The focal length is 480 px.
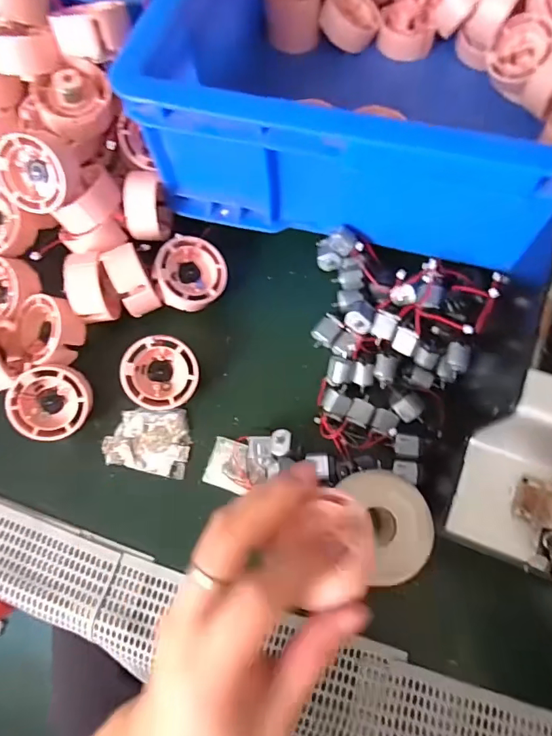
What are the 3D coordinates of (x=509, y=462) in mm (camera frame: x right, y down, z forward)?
(133, 54, 273)

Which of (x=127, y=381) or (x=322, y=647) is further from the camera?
(x=127, y=381)

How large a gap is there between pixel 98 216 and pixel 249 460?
225 millimetres

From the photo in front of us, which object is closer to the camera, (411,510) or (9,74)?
(411,510)

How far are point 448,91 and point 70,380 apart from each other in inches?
17.74

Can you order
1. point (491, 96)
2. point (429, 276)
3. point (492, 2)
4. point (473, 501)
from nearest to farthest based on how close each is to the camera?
point (473, 501)
point (429, 276)
point (492, 2)
point (491, 96)

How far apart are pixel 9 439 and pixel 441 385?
342 mm

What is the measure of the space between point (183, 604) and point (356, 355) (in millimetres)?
215

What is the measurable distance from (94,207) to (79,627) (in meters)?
0.31

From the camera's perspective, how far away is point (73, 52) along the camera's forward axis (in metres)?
0.35

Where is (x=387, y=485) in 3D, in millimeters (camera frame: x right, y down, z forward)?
(67, 71, 288)

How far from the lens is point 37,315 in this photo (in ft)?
1.23

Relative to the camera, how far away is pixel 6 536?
35.2cm

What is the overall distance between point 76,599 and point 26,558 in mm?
49

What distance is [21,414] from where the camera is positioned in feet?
1.15

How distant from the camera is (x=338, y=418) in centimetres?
35.2

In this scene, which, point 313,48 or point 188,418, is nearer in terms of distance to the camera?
point 188,418

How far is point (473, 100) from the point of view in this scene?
18.58 inches

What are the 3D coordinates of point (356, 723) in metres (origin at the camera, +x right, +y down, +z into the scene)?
(0.051, 0.227, 0.305)

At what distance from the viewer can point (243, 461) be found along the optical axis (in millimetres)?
358

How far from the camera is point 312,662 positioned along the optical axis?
0.21m

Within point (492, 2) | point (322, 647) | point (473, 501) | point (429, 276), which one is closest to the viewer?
point (322, 647)

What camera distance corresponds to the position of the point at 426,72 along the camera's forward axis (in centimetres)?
47.7
